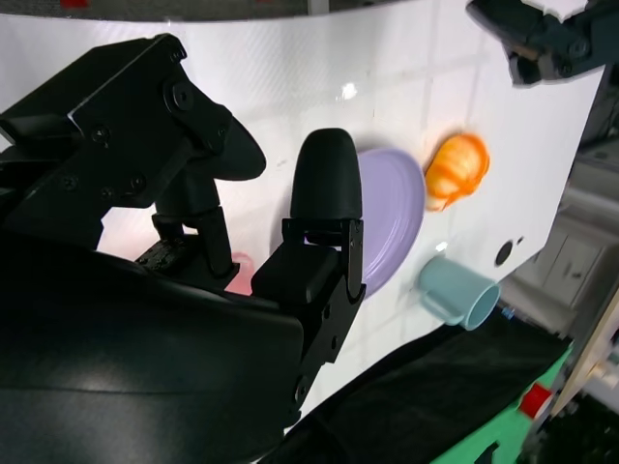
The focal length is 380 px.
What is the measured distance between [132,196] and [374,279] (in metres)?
0.41

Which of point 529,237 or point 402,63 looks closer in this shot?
point 402,63

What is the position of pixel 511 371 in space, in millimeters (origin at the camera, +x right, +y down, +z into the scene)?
(497, 342, 944)

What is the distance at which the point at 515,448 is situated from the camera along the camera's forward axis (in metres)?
1.12

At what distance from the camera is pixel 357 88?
1.175 feet

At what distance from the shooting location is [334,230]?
0.423 ft

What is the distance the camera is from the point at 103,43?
0.23m

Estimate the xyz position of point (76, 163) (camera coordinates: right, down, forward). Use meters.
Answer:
(-0.041, -0.012, 0.066)

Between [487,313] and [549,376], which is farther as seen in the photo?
[549,376]

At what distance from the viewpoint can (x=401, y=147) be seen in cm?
43.0

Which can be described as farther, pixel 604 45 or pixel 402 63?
pixel 402 63

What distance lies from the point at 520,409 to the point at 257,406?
1119 millimetres

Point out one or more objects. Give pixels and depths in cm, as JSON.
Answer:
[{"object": "plate", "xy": [392, 217], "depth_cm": 45.9}]

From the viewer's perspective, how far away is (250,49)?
11.07 inches

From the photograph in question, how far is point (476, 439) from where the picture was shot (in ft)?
2.77

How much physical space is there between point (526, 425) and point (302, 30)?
1234 mm

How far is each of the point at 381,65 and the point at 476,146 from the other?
0.537ft

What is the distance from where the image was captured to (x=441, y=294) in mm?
543
